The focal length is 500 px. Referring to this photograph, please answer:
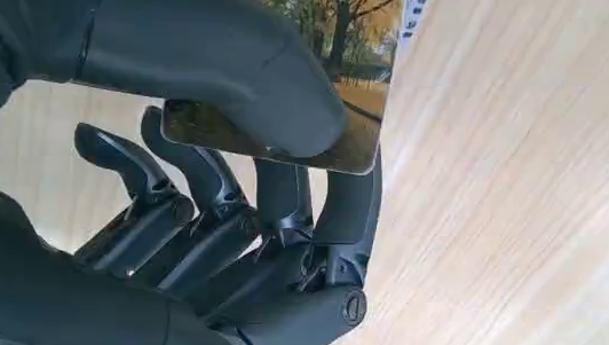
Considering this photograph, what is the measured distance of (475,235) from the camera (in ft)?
0.790

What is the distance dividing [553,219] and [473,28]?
0.394 ft

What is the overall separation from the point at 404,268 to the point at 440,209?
1.54 inches

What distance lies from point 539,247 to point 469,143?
0.088m

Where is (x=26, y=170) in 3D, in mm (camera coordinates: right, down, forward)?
(-101, -1, 184)

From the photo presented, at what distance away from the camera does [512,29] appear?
0.593ft

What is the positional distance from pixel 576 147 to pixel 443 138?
0.067 m

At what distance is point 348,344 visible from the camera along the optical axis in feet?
0.896

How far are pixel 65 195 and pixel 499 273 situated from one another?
8.39 inches

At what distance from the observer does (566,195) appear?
0.773 ft

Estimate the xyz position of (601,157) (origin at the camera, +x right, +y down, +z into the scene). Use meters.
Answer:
(0.139, -0.007, 0.225)

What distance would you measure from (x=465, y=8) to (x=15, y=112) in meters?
0.158

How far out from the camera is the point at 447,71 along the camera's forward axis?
18.5 cm

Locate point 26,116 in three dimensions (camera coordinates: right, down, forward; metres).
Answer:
(-0.094, -0.019, 0.173)

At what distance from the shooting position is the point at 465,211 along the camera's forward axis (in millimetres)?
230

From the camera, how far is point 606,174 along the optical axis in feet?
0.761

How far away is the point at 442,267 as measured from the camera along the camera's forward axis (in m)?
0.250

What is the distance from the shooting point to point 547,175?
0.742 ft
